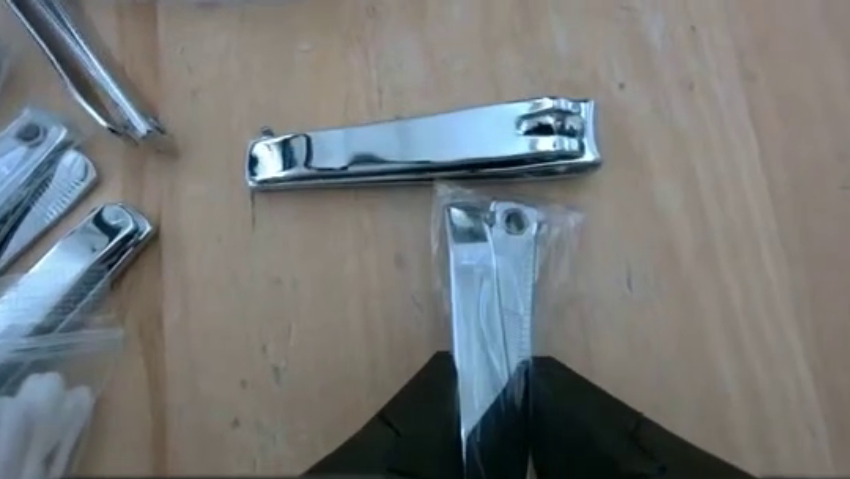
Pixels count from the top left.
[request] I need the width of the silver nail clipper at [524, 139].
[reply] 13 mm
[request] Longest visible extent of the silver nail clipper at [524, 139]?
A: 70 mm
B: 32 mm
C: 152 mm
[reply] A
